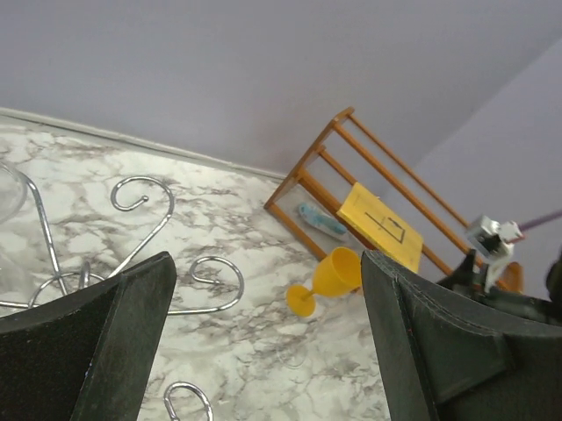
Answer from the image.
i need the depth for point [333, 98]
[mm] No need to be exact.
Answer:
818 millimeters
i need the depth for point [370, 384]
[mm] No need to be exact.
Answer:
720 millimeters
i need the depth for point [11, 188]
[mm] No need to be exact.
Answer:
244 millimeters
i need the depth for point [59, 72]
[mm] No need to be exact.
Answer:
631 millimeters
